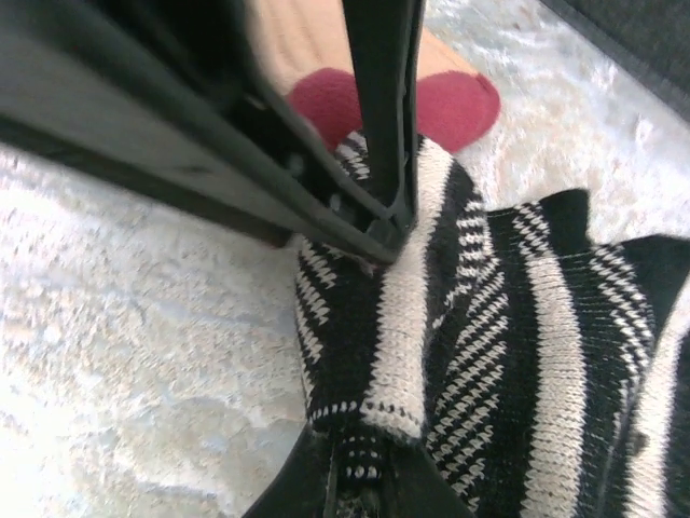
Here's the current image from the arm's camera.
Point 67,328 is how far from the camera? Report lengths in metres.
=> About 0.099m.
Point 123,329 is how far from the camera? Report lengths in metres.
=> About 0.102m.
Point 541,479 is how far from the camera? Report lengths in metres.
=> About 0.084m.
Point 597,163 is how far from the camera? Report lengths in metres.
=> About 0.177m.
